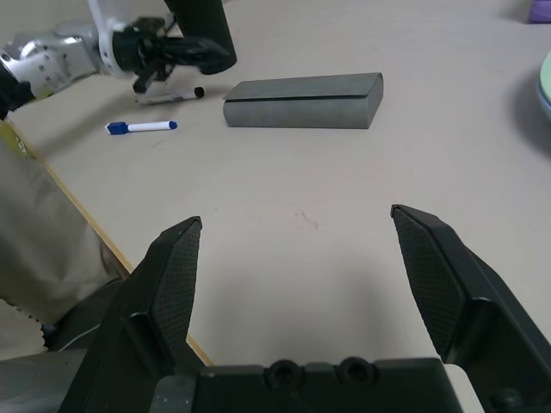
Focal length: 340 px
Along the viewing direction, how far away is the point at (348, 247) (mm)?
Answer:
221 mm.
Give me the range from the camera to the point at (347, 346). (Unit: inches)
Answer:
6.9 in or so.
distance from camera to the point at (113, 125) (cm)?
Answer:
That's 41.3 cm.
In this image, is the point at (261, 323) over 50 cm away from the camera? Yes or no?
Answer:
no
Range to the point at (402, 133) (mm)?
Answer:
The camera is 296 mm from the point at (402, 133).
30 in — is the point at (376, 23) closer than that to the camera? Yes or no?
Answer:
yes
